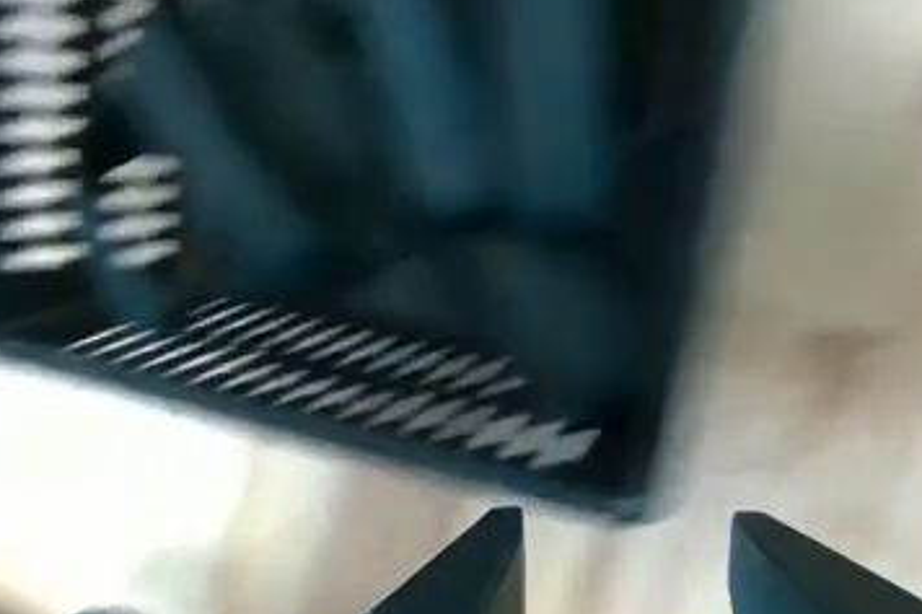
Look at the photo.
[request] Are the gripper and the dark basket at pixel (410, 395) aligned to within 2 cm? Reply YES or NO.
[reply] NO.
[request] How far should I advance the hand so its fingertips are level with the dark basket?
[reply] Approximately 7.0 cm.
